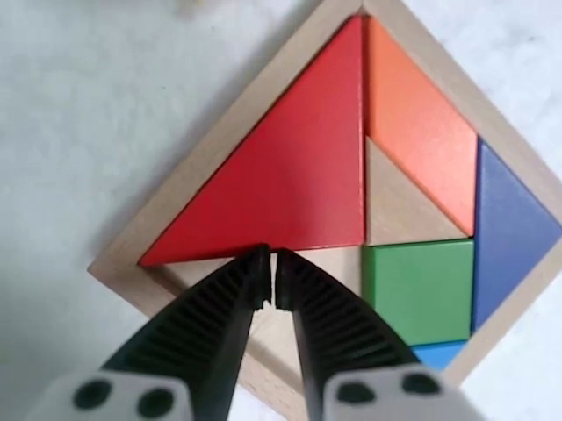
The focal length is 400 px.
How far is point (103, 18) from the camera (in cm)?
11.5
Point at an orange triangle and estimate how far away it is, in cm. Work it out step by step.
Position in the image: (413, 132)
Endpoints: (388, 155), (449, 101)
Apparent span = sqrt((449 - 388)^2 + (155 - 101)^2) = 81 px
Physical span: about 2.5 cm
Depth = focal length * physical span / apparent span = 400 * 2.5 / 81 = 12.3 cm
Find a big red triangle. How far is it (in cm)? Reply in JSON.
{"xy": [290, 184], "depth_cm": 12.0}
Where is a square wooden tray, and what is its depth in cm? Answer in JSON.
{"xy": [115, 260], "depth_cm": 11.7}
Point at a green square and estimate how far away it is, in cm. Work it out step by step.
Position in the image: (417, 290)
Endpoints: (415, 243), (423, 345)
Apparent span = sqrt((423 - 415)^2 + (345 - 243)^2) = 102 px
Physical span: about 3.5 cm
Depth = focal length * physical span / apparent span = 400 * 3.5 / 102 = 13.7 cm
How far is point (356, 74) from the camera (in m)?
0.118
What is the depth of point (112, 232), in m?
0.122
